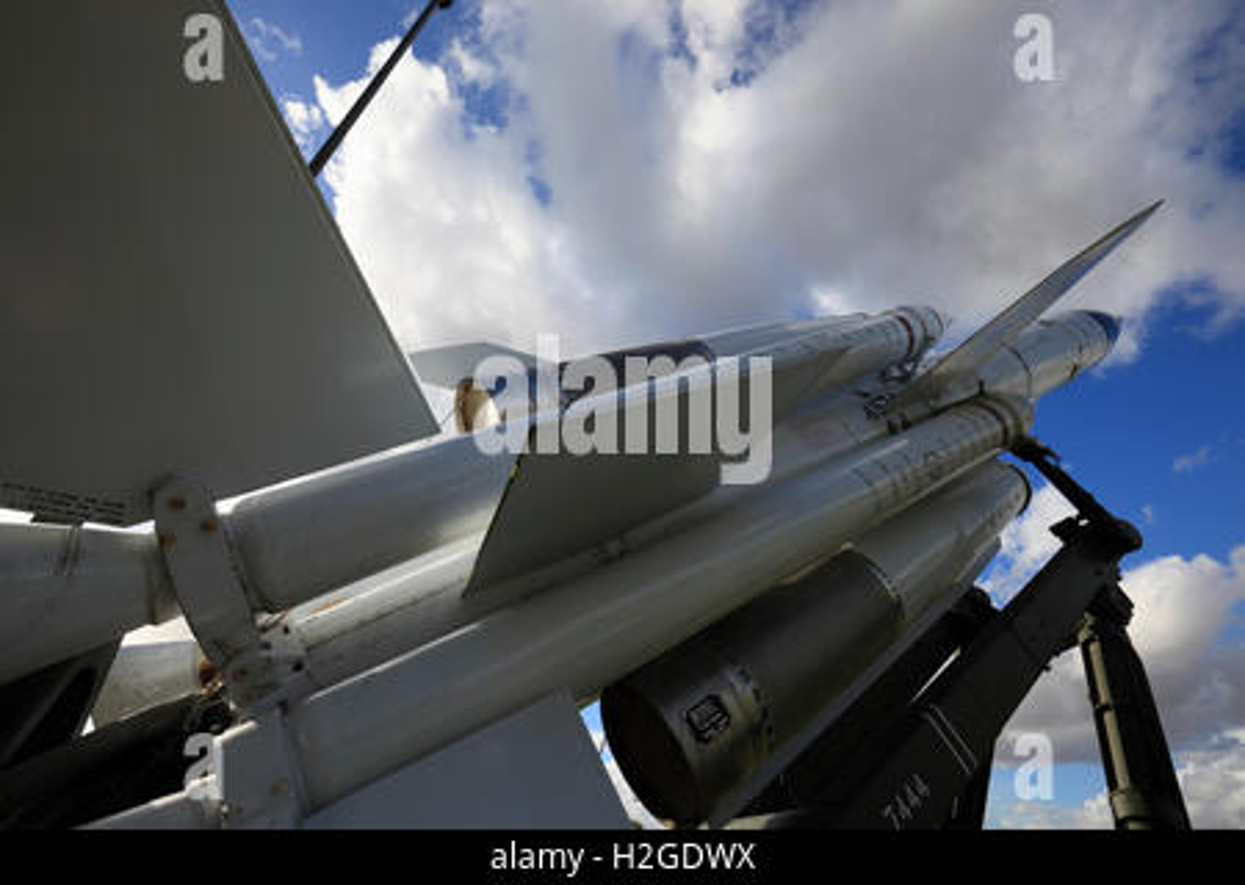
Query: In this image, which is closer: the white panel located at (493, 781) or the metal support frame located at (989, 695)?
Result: the white panel
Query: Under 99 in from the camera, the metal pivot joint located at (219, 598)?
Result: yes
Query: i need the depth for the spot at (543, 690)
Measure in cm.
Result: 123.4 cm
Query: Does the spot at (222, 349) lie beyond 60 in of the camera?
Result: no
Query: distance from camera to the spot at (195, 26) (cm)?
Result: 84.2 cm
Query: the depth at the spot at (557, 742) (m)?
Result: 1.147 m
